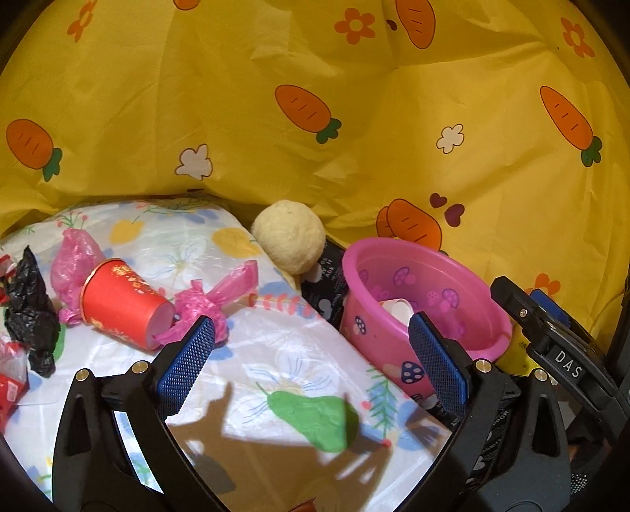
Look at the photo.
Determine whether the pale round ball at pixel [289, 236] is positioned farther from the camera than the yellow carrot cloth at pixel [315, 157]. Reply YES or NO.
NO
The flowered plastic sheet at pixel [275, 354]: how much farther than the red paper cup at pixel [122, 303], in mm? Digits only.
66
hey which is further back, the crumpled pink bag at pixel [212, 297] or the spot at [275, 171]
spot at [275, 171]
